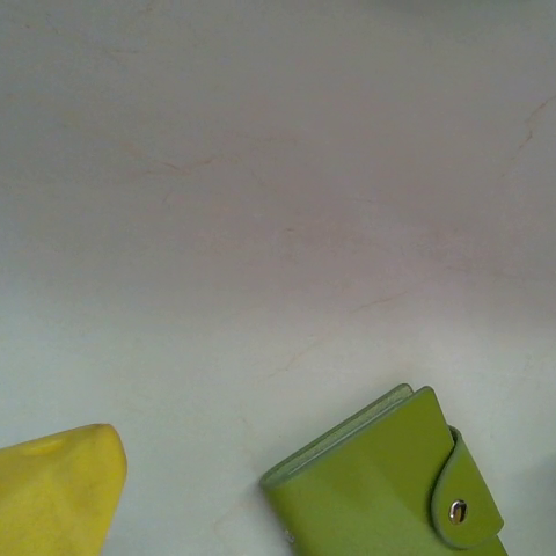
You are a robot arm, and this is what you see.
### I need to point straight at the small metal snap stud at pixel (459, 510). How much left/right, how much up/down in centimetres?
4.6 centimeters right, 9.5 centimeters down

### distance camera the small metal snap stud at pixel (459, 510)
Measure in centimetres.
18.6 centimeters

